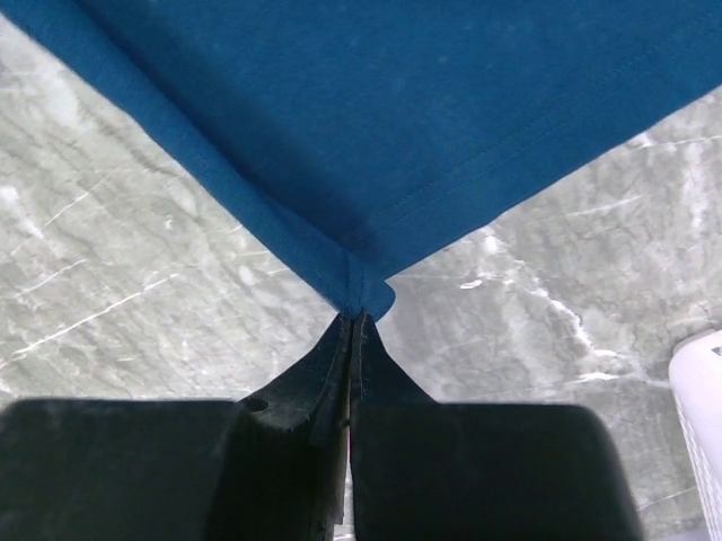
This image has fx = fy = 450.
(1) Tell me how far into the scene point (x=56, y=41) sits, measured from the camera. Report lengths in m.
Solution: approximately 0.135 meters
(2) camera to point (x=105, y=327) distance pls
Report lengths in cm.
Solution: approximately 19.3 centimeters
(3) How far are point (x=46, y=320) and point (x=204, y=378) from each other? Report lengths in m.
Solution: approximately 0.071 meters
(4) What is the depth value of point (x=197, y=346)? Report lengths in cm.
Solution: approximately 20.1 centimeters
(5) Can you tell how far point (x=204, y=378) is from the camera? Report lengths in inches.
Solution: approximately 8.3 inches
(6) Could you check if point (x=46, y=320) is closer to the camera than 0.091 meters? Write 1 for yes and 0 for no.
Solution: 0
